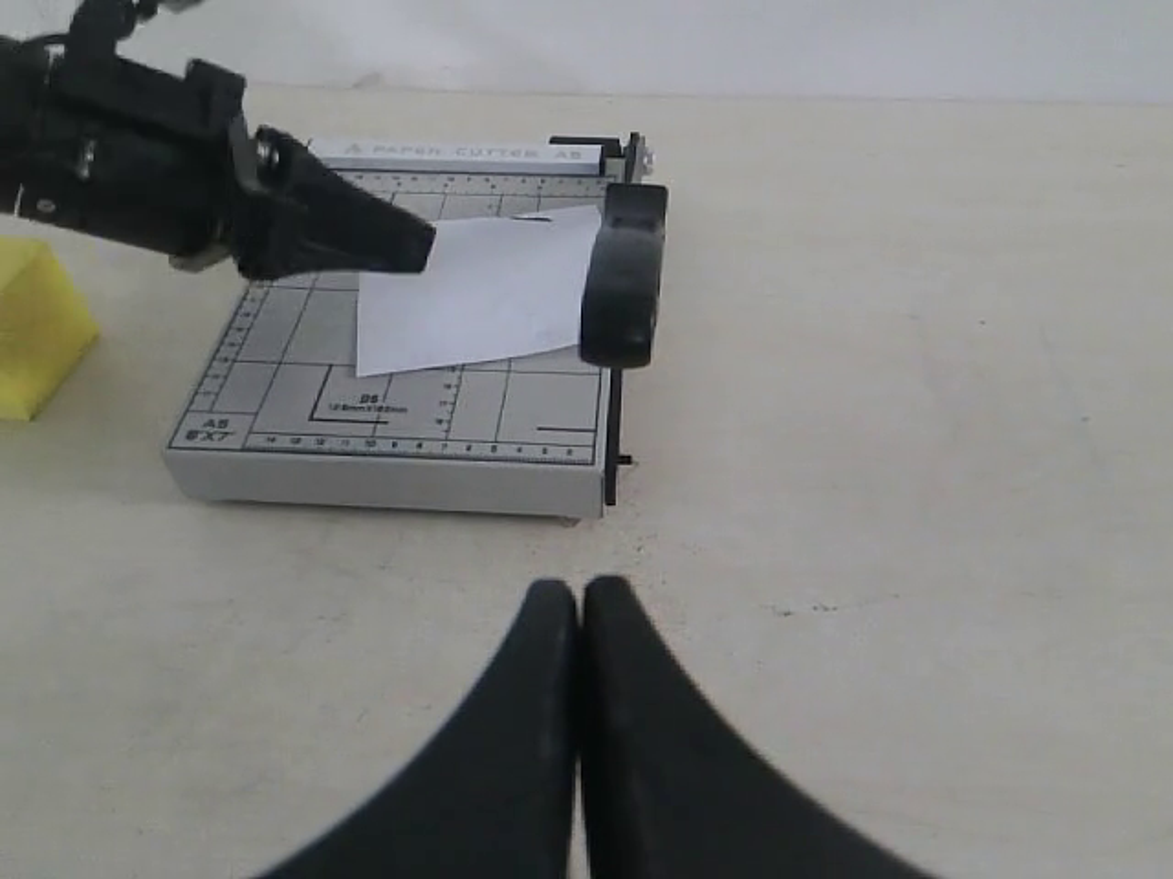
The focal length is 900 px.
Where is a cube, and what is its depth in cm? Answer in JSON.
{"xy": [35, 330], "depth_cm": 41.7}
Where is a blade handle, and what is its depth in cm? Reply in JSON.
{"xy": [624, 277], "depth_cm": 23.0}
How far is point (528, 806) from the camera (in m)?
0.068
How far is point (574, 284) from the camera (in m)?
0.427
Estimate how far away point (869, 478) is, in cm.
39.2
